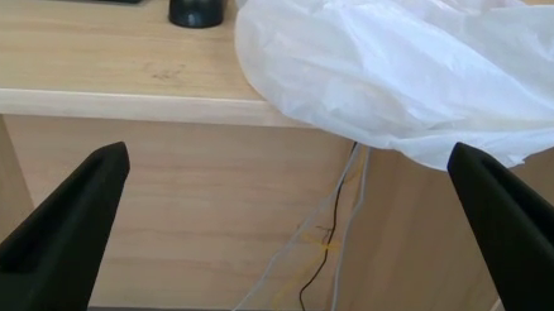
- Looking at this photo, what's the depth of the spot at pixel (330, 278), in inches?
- Roughly 40.4 inches from the viewpoint.
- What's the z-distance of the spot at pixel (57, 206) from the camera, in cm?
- 9.4 centimeters from the camera.
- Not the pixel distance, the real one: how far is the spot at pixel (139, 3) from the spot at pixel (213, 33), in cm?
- About 10.5 centimeters, straight-line.
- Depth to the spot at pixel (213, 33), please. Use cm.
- I'd estimate 35.7 centimeters.
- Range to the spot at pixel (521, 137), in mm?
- I'd say 216 millimeters.
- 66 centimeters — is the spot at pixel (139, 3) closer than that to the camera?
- yes
